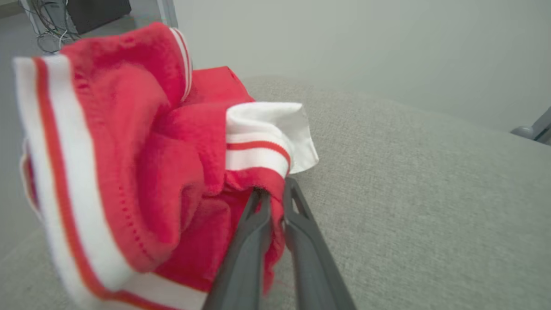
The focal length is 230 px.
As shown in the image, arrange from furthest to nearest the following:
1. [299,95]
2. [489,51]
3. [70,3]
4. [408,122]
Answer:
[70,3], [489,51], [299,95], [408,122]

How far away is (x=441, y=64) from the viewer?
0.494 metres

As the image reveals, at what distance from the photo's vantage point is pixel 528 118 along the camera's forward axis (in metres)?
0.470

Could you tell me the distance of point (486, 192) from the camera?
17.4cm

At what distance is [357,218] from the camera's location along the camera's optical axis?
6.03 inches

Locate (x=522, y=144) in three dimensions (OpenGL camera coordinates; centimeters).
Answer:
(27.9, 1.3, -23.5)

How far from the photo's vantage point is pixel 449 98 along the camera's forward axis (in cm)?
52.4

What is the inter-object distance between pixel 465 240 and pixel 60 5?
176.3 cm

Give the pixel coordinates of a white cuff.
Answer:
(267, 129)

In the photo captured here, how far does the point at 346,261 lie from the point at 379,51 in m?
0.550

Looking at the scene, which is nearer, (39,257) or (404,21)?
(39,257)

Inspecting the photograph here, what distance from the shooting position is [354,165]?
0.626 feet

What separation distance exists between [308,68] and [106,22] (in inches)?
55.06

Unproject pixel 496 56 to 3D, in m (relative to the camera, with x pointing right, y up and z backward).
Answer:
(0.453, 0.204, -0.438)

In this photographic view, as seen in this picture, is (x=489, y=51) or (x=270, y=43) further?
(x=270, y=43)

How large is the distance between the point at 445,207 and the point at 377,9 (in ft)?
1.624

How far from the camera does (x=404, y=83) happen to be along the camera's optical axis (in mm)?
554

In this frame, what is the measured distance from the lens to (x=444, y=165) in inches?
7.71

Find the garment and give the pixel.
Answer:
(125,176)
